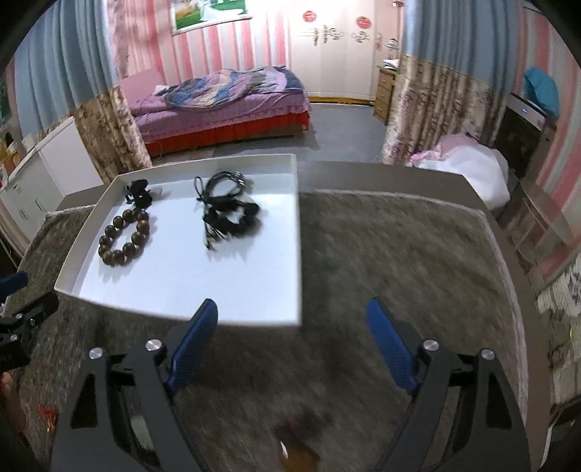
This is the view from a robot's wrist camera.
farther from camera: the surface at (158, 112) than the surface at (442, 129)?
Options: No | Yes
Yes

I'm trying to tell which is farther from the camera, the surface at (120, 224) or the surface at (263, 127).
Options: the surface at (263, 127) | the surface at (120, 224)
the surface at (263, 127)

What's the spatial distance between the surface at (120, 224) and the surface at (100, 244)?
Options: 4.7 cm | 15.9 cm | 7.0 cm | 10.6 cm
4.7 cm

